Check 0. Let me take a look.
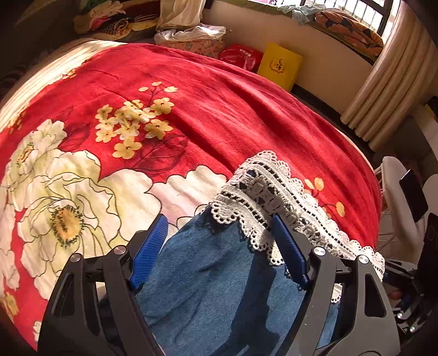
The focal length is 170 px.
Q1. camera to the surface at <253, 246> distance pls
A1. 102 millimetres.

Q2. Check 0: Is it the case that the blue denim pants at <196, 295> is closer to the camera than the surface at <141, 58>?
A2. Yes.

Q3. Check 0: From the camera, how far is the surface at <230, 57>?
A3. 1081 millimetres.

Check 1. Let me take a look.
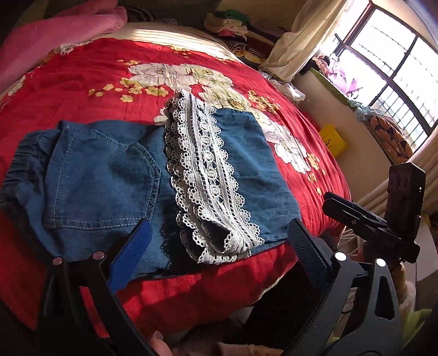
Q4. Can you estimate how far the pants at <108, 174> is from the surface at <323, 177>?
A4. 416 millimetres.

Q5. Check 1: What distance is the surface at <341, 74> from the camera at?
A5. 1353 millimetres.

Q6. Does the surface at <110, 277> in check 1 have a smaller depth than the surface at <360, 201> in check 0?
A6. Yes.

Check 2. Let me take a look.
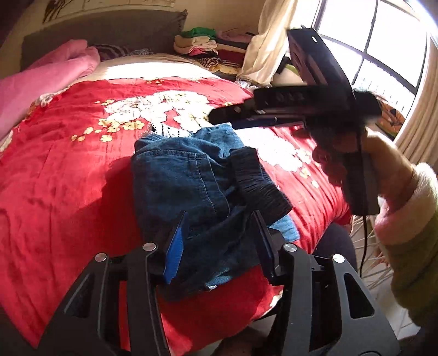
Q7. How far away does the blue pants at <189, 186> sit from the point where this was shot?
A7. 157 millimetres.

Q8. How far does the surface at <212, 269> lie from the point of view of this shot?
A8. 136 millimetres.

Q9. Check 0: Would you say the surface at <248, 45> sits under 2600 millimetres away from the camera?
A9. Yes.

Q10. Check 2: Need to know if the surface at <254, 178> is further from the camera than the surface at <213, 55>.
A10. No.

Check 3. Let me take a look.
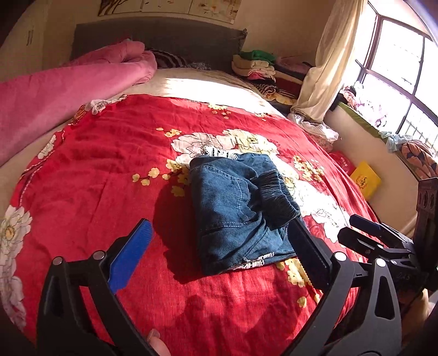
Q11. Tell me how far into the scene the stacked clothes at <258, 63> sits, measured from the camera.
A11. 1428 millimetres.

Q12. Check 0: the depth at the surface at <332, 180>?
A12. 163 millimetres.

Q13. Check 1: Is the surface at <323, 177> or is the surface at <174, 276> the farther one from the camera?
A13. The surface at <323, 177>.

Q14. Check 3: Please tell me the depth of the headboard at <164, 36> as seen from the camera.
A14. 1327 millimetres.

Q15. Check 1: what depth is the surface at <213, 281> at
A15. 150 millimetres.

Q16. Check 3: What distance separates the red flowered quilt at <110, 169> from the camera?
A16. 252 millimetres.

